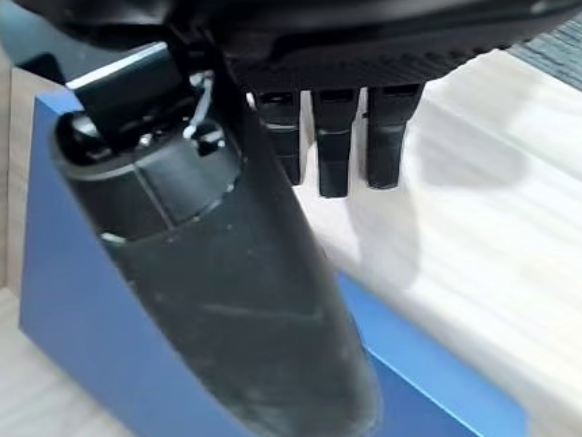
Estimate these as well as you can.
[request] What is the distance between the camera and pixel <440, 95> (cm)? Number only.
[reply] 16.4
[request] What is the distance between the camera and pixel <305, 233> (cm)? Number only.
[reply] 6.9
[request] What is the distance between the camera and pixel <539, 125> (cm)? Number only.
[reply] 14.9
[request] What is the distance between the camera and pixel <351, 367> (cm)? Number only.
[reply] 7.8
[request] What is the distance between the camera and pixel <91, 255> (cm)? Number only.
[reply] 26.4
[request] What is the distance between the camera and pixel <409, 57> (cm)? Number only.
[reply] 6.5
